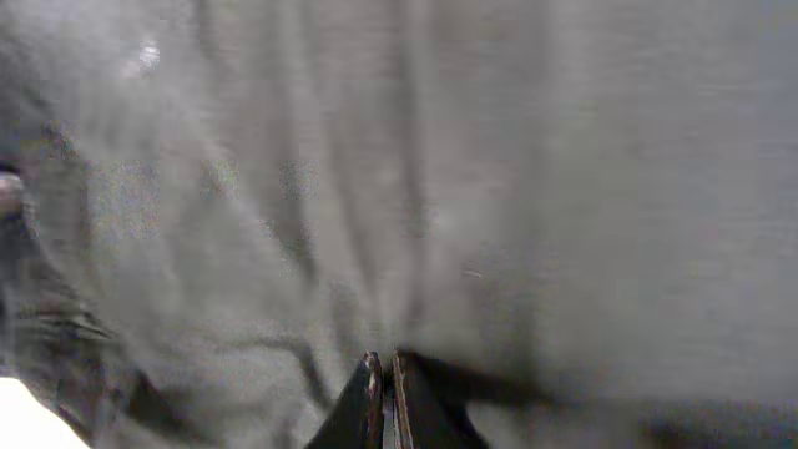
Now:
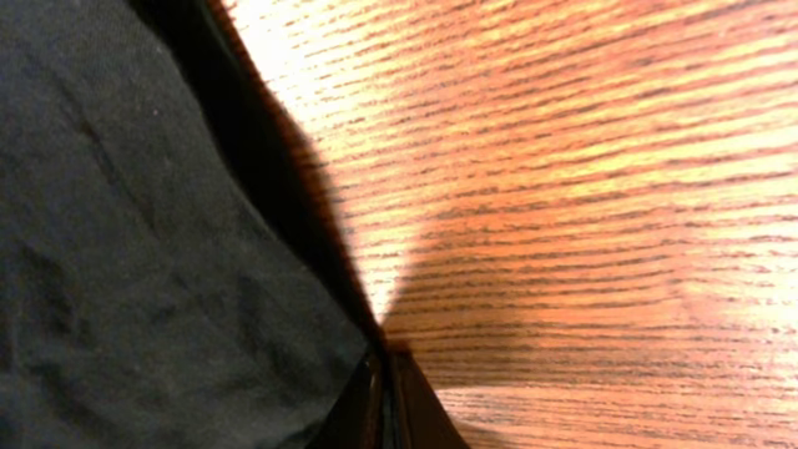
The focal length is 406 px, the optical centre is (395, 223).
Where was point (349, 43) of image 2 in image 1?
out of view
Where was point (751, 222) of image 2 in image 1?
out of view
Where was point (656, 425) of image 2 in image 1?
out of view
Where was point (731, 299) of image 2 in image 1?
out of view
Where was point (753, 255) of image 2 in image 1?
out of view
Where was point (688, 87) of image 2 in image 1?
out of view
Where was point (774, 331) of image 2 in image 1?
out of view
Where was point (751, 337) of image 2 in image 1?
out of view
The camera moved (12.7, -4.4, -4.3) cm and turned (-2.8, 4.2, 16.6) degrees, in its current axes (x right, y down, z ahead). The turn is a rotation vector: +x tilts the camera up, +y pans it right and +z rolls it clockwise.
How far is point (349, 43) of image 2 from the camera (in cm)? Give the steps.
Same point in image 1: out of view, so can't triangulate
Depth ≈ 6.7 cm
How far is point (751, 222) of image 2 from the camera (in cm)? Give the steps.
Same point in image 1: out of view, so can't triangulate
Depth ≈ 6.0 cm
